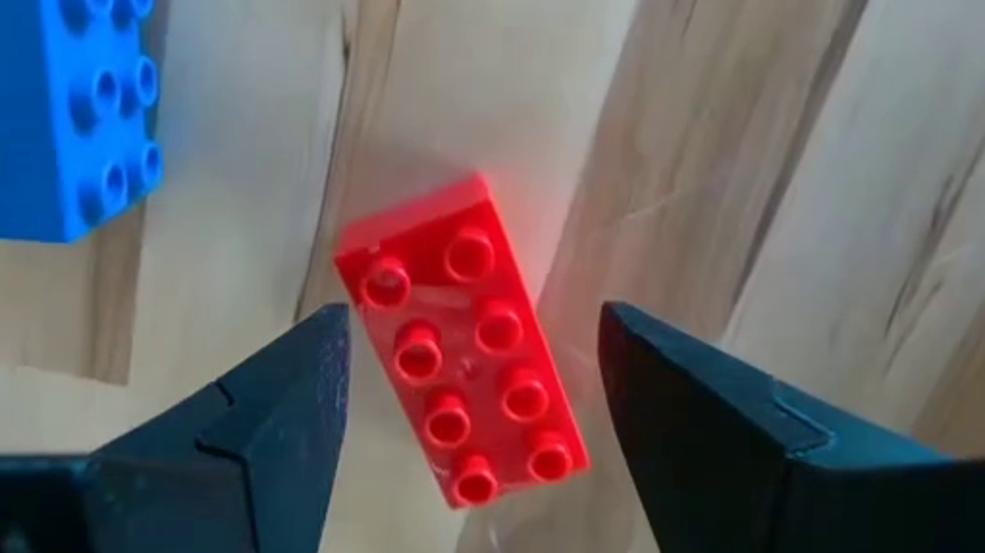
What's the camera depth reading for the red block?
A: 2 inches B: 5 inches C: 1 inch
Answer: B
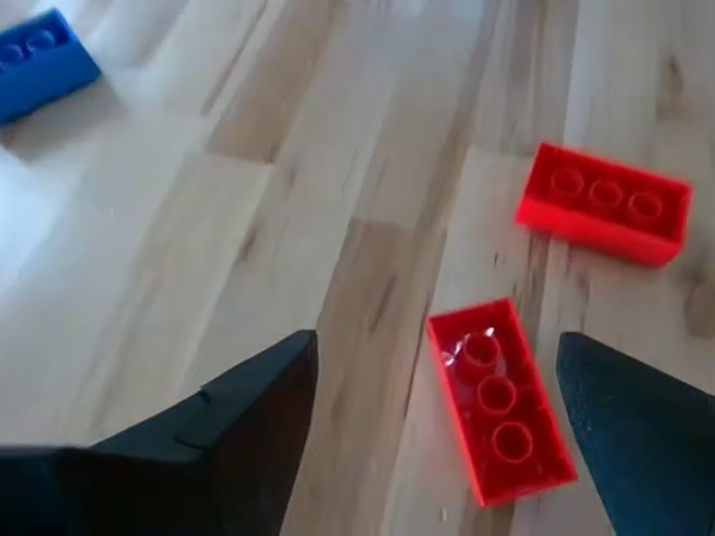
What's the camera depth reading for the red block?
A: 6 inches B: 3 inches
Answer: A
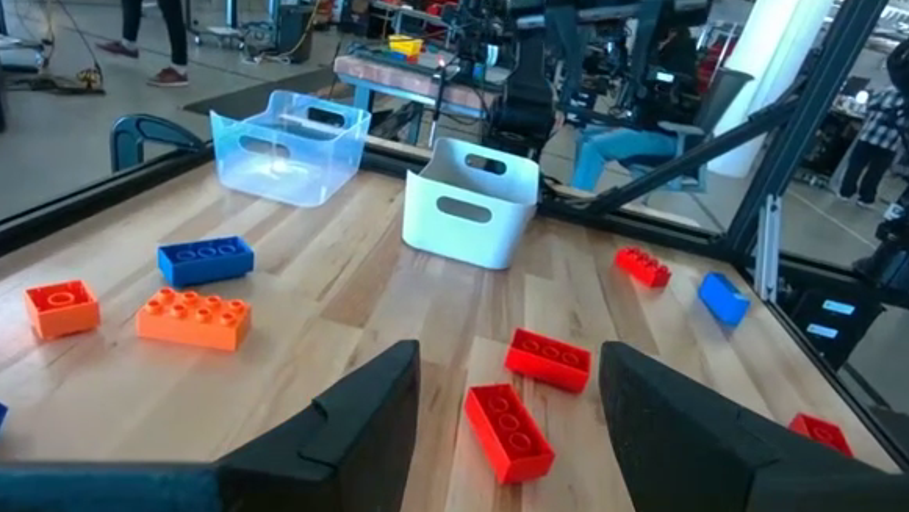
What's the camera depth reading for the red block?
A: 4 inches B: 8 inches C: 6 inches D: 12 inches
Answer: D
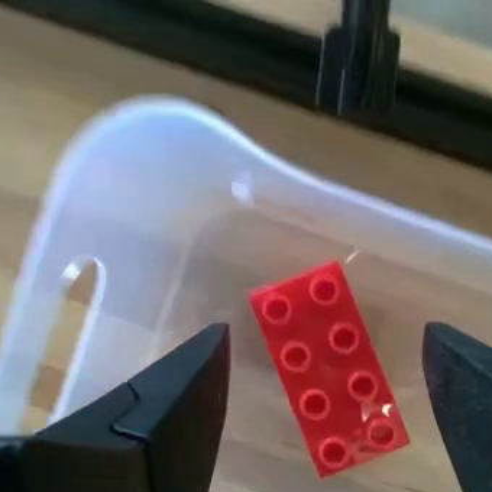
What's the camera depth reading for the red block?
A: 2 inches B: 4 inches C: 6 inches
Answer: C
